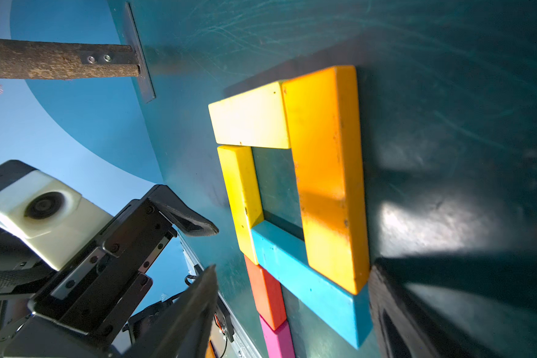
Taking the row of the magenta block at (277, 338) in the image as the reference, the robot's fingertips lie above it.
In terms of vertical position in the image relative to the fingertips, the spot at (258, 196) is further up.
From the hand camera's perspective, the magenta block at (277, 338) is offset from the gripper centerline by 11 cm down.
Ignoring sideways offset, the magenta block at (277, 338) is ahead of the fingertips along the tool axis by 3 cm.
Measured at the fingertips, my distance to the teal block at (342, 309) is 3 cm.
